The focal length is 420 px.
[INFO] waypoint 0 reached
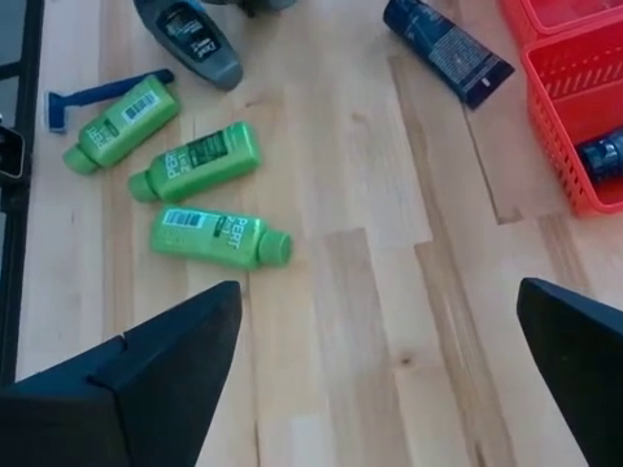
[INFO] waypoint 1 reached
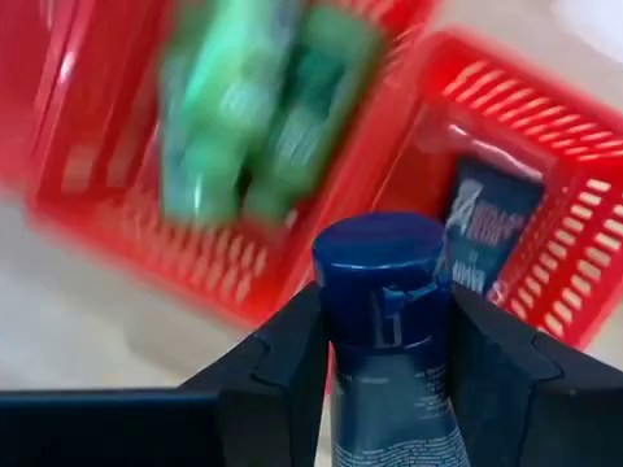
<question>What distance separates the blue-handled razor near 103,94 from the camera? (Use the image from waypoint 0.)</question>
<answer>approx. 380 mm</answer>
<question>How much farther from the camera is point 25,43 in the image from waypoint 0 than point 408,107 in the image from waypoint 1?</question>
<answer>237 mm</answer>
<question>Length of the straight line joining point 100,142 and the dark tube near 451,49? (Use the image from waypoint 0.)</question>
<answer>approx. 274 mm</answer>
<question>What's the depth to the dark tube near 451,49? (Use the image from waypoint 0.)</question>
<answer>approx. 298 mm</answer>
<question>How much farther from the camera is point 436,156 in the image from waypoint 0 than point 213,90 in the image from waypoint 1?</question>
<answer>132 mm</answer>
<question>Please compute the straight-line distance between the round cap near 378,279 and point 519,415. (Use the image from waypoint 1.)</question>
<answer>approx. 31 mm</answer>
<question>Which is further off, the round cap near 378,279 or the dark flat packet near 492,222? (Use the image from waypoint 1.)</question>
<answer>the dark flat packet</answer>
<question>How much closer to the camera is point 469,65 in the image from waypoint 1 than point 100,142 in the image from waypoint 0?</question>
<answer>179 mm</answer>
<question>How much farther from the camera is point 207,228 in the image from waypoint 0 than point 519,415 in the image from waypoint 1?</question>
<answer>232 mm</answer>
